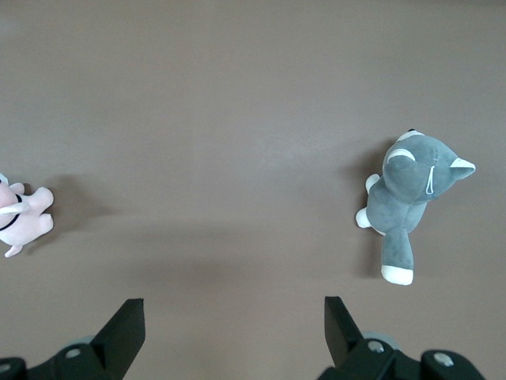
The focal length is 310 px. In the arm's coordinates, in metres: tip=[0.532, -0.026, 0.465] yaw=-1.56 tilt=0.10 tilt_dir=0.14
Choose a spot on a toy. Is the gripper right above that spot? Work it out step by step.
Toy: pixel (422, 168)
Going straight down, the gripper lands at: (250, 216)
Error right in the picture ~ 0.277 m
Error up in the picture ~ 0.088 m
Picture right, in the arm's axes = (cos(yaw), sin(yaw)) = (cos(-1.56), sin(-1.56)) = (0.011, -1.000)
Picture up, in the arm's axes = (-sin(yaw), cos(yaw)) = (1.000, 0.011)
Move = error right * picture right + error up * picture up = 0.277 * (0.011, -1.000) + 0.088 * (1.000, 0.011) = (0.091, -0.276) m
Goal = tip + move = (0.532, -0.026) + (0.091, -0.276) = (0.623, -0.302) m
Length of the move = sqrt(0.091**2 + (-0.276)**2) = 0.291 m
Lined up (within 0.02 m)? 0.291 >= 0.02, so no
